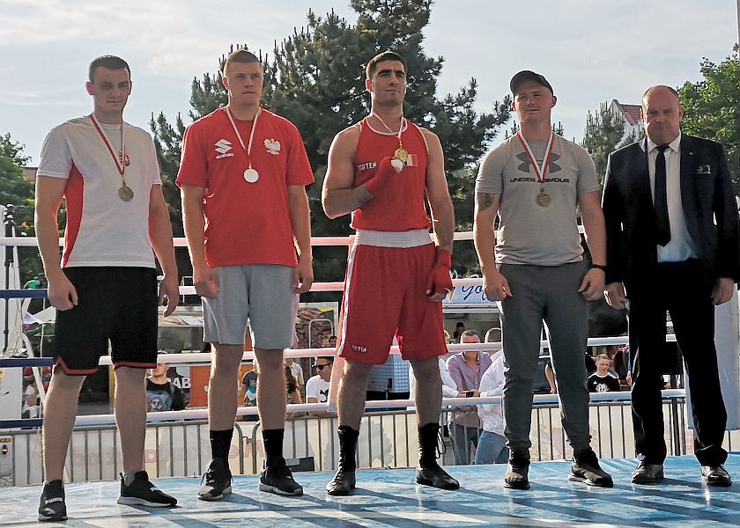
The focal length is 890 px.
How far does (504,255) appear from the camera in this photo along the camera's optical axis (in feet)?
13.2

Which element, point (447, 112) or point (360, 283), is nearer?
point (360, 283)

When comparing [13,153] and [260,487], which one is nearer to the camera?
[260,487]

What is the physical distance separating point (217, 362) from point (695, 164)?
7.45 feet

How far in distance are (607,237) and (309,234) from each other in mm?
1365

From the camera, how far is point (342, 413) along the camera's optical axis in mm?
3922

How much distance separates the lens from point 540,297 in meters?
3.95

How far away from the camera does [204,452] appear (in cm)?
817

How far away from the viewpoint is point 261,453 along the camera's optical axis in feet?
27.4

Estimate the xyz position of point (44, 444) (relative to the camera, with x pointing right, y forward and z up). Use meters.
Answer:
(-1.27, 3.49, -0.71)

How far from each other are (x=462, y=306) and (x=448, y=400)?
1322 centimetres

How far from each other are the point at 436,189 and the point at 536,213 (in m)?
0.47

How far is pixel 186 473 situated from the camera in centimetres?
812

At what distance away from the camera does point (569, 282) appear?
3961 mm

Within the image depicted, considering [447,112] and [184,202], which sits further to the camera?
[447,112]

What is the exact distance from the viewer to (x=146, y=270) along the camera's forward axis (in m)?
3.67

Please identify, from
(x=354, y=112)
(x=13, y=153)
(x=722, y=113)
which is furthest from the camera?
(x=13, y=153)

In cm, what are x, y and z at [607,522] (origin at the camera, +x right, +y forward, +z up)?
(82, 309, -89)

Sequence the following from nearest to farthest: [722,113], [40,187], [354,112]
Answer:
[40,187] < [354,112] < [722,113]

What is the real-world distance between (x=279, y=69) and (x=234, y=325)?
64.5 feet

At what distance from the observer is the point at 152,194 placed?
3.87 metres

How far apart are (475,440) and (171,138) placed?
48.9 feet

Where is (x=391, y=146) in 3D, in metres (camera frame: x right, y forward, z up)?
(0.10, 3.99, 0.52)
